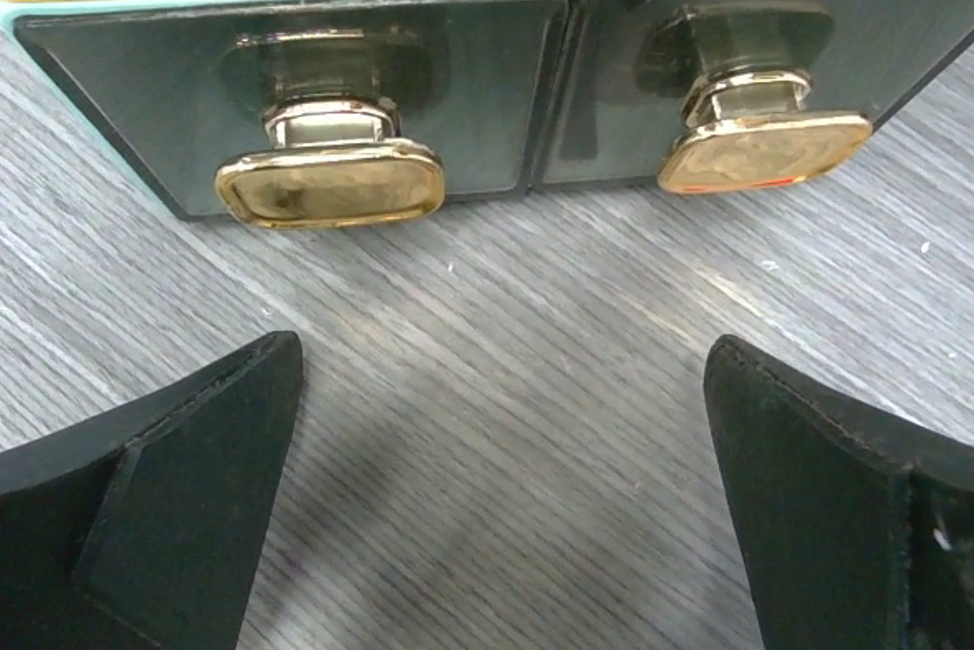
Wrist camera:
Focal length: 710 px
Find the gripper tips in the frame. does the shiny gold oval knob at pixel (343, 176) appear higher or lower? Higher
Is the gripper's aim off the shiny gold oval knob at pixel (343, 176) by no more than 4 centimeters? No
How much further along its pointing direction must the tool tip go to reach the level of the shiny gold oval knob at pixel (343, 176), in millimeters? 5 millimeters
